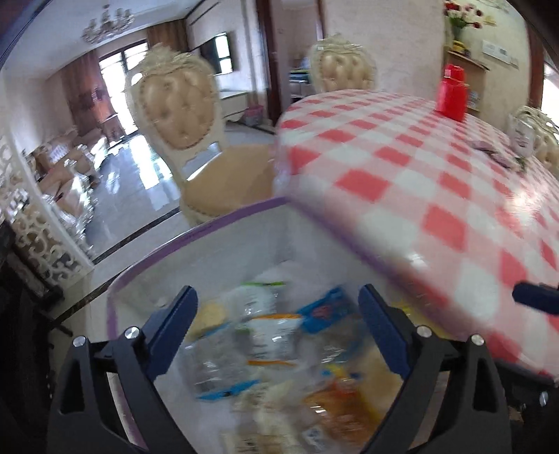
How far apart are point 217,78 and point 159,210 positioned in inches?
113.48

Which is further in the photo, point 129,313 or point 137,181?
point 137,181

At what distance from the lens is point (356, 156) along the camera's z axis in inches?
11.60

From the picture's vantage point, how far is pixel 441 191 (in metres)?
0.227

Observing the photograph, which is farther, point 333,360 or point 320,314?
point 320,314

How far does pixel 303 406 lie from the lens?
0.158 meters

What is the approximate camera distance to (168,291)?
0.242 metres

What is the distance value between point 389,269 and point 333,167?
6.21 inches

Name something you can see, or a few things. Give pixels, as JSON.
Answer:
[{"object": "red container", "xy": [452, 94]}]

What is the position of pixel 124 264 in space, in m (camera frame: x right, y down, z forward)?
(-1.061, 0.241, 1.191)

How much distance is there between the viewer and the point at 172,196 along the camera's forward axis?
1731mm

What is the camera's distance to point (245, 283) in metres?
0.299

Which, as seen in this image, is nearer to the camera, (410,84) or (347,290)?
(347,290)

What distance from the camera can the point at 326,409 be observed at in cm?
14.4

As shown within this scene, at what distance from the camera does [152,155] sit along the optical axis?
261.4cm

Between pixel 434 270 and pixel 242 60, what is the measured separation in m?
3.274

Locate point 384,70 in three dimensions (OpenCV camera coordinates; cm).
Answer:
(78.7, -118.4, 112.1)

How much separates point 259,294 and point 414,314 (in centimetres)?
18.1
